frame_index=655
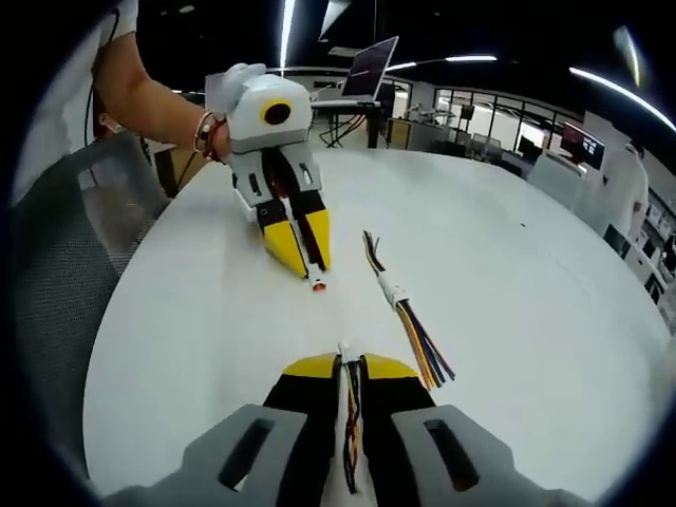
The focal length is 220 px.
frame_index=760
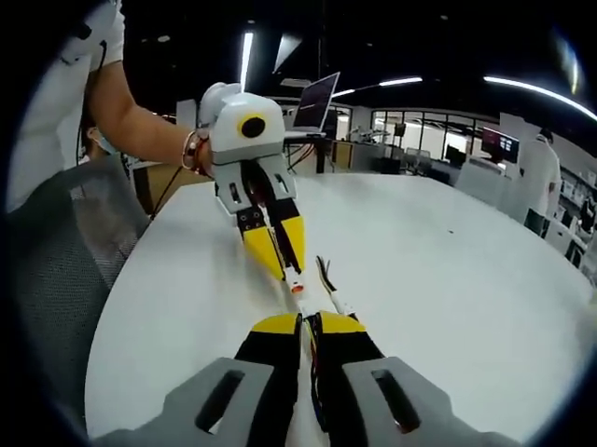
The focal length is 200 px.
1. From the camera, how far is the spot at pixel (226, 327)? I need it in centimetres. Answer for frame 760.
14.9 cm.
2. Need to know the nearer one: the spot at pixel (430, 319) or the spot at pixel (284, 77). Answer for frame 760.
The spot at pixel (430, 319).
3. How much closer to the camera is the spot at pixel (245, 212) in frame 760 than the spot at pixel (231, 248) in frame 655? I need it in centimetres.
3.4 cm.
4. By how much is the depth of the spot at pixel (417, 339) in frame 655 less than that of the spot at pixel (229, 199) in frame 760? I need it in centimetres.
3.9 cm.
